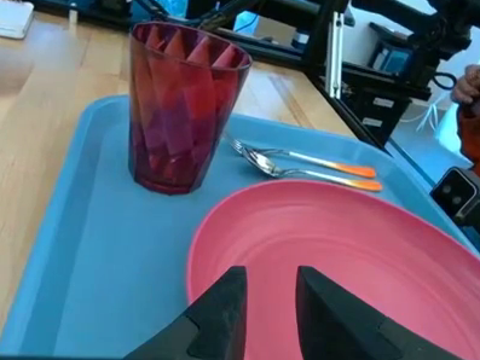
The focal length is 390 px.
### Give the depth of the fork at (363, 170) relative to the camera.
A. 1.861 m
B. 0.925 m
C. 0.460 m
C

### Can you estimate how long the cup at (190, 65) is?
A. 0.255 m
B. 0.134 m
B

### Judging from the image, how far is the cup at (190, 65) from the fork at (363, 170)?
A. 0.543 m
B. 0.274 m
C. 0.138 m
B

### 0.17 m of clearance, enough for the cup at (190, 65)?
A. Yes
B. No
A

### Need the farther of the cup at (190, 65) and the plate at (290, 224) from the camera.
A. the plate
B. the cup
A

